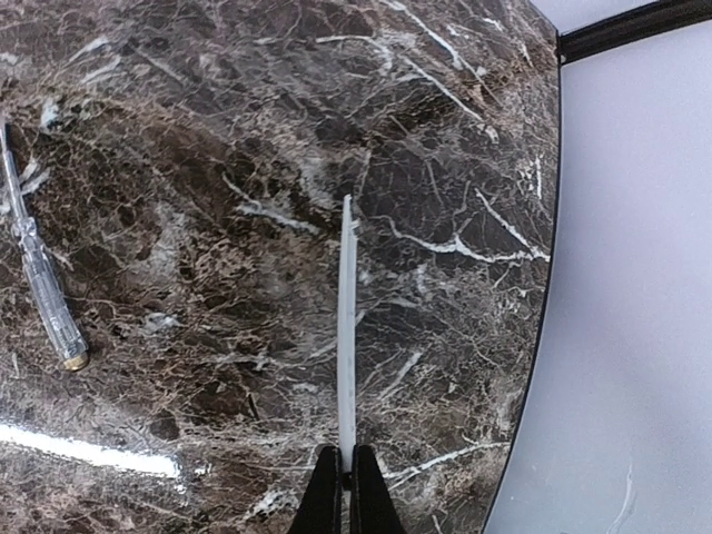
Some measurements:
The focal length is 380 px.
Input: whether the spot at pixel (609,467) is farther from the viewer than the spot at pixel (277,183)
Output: yes
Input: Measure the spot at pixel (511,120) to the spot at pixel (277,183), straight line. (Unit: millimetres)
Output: approx. 223 millimetres
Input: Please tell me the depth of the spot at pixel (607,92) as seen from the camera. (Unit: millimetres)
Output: approx. 358 millimetres
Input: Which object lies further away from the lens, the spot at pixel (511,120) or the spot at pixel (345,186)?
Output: the spot at pixel (511,120)
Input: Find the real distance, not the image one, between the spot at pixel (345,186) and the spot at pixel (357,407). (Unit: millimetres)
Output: approx. 134 millimetres
